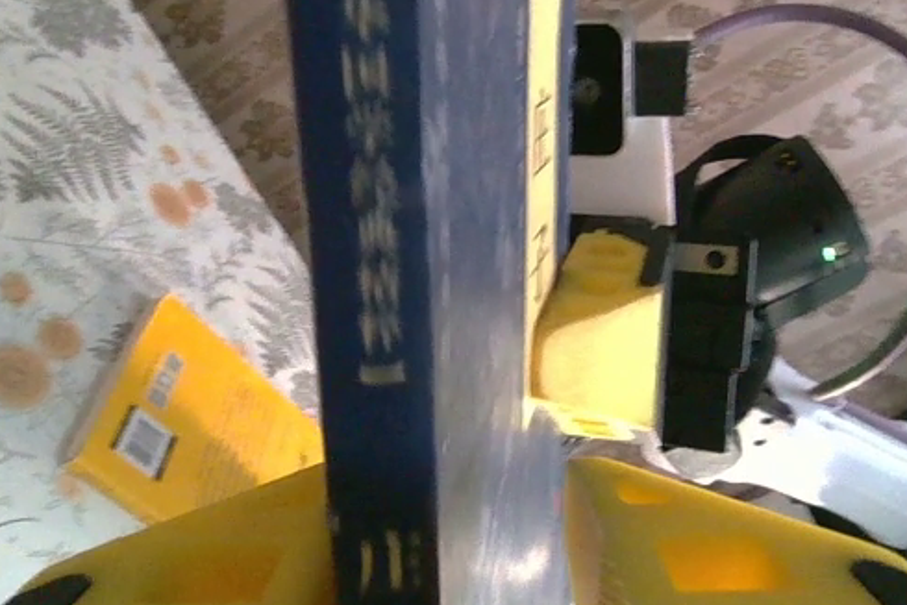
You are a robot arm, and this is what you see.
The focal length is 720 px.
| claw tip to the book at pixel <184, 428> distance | 42.1 centimetres |
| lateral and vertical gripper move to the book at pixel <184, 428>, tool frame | 17.8 centimetres left and 24.7 centimetres down |
